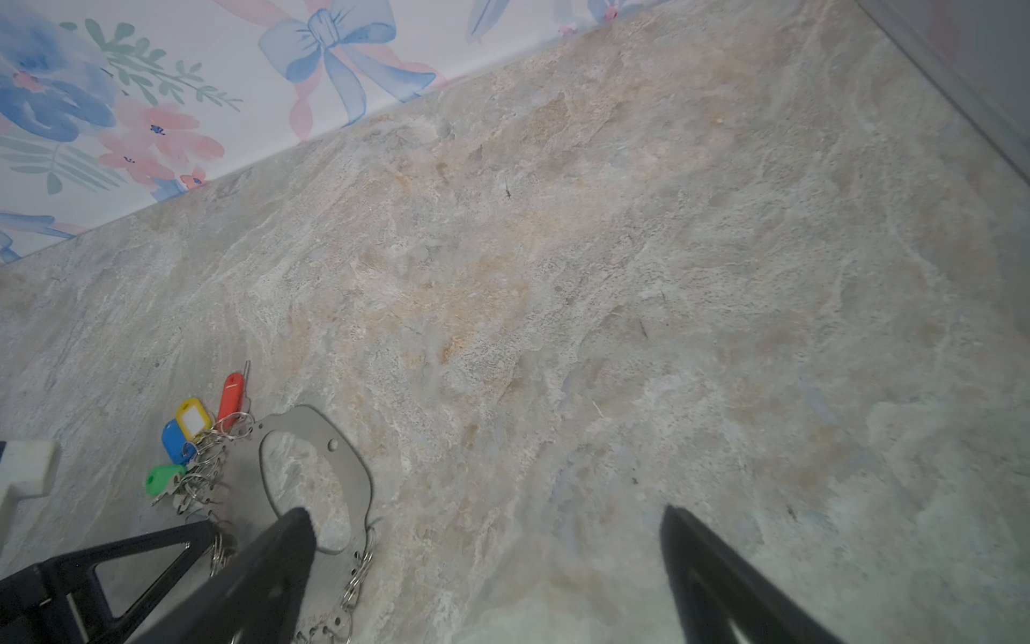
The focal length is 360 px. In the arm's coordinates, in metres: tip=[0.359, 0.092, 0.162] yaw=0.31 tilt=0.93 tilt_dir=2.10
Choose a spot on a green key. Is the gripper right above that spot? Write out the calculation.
Green key: at (162, 473)
Spot straight below the gripper: (550, 511)
Offset right in the picture ≈ -0.333 m
Offset up in the picture ≈ 0.028 m
Picture right, in the arm's axes = (cos(yaw), sin(yaw)) = (cos(0.31), sin(0.31)) = (0.952, 0.305)
Picture up, in the arm's axes = (-sin(yaw), cos(yaw)) = (-0.305, 0.952)
Move = offset right × picture right + offset up × picture up = -0.333 × (0.952, 0.305) + 0.028 × (-0.305, 0.952) = (-0.326, -0.075) m
New position = tip + move = (0.359, 0.092) + (-0.326, -0.075) = (0.033, 0.017) m
Length of the move = √((-0.326)² + (-0.075)²) = 0.335 m
Lined up (within 0.02 m)? 0.335 ≥ 0.02, so no
